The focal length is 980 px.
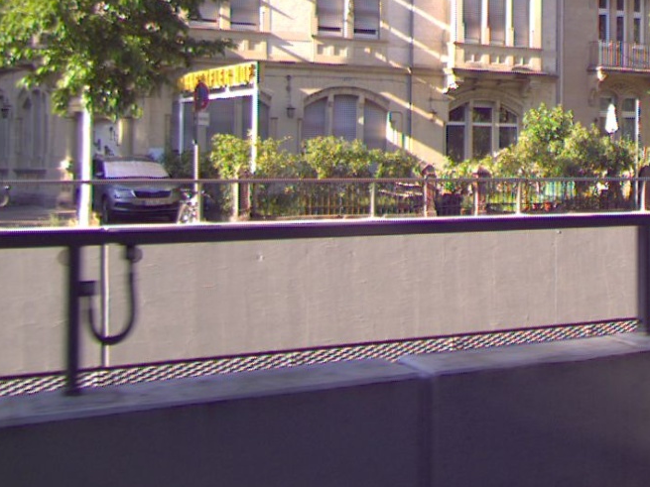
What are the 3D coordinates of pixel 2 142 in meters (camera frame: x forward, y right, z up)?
(35.27, -10.49, 3.36)

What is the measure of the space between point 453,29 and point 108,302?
22832 millimetres

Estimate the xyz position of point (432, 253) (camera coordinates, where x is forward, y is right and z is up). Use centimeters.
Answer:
(1184, 130, -13)

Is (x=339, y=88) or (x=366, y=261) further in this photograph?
(x=339, y=88)

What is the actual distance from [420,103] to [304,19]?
4.65m

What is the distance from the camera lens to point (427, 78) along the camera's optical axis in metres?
32.1

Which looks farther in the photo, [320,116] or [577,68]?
[577,68]

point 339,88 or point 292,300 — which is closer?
point 292,300

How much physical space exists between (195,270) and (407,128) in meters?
21.8

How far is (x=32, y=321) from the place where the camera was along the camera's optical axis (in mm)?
10518

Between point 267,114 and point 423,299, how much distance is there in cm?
1953

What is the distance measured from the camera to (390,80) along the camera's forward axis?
105 ft

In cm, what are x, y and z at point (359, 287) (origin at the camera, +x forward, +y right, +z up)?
(1160, 42, -49)

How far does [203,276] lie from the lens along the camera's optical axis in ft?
35.9

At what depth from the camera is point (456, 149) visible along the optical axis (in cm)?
3309

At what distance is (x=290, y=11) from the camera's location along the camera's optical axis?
100 feet

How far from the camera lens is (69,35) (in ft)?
60.3

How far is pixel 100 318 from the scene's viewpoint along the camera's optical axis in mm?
10714

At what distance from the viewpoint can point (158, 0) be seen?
19.0m

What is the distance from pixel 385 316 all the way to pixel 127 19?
373 inches

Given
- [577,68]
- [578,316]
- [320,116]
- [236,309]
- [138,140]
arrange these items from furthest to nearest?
[577,68], [320,116], [138,140], [578,316], [236,309]

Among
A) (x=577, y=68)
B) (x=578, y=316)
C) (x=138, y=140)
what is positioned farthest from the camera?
(x=577, y=68)

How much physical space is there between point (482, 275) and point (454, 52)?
2052 cm
